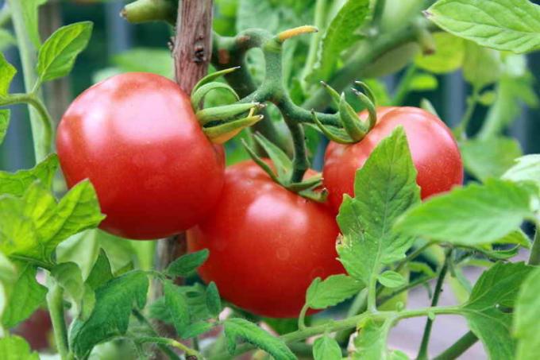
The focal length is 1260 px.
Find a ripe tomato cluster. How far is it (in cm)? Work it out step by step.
Pixel: (234, 197)
Endpoints: (59, 156), (460, 181)
Size in the image = √((460 − 59)² + (181 − 156)²) = 402 px
Actual size ≈ 16.3 cm
Depth = focal length × actual size ÷ size in the image = 1260 × 16.3 ÷ 402 = 51.1 cm
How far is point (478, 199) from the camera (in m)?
0.383
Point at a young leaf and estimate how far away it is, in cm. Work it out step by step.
Pixel: (378, 210)
Endpoints: (359, 280), (402, 127)
Size in the image = √((402 − 359)² + (280 − 127)²) = 159 px
Actual size ≈ 5.8 cm
Depth = focal length × actual size ÷ size in the image = 1260 × 5.8 ÷ 159 = 46.0 cm
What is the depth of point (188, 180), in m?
0.502
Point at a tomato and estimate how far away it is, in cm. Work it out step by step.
Pixel: (140, 155)
Endpoints: (85, 91), (198, 220)
Size in the image = √((198 − 85)² + (220 − 91)²) = 171 px
Actual size ≈ 6.8 cm
Depth = focal length × actual size ÷ size in the image = 1260 × 6.8 ÷ 171 = 50.1 cm
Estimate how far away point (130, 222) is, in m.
0.504
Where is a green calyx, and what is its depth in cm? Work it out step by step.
Pixel: (285, 171)
Endpoints: (242, 140), (325, 200)
Size in the image = √((325 − 242)² + (200 − 140)²) = 102 px
Actual size ≈ 4.5 cm
Depth = focal length × actual size ÷ size in the image = 1260 × 4.5 ÷ 102 = 55.6 cm
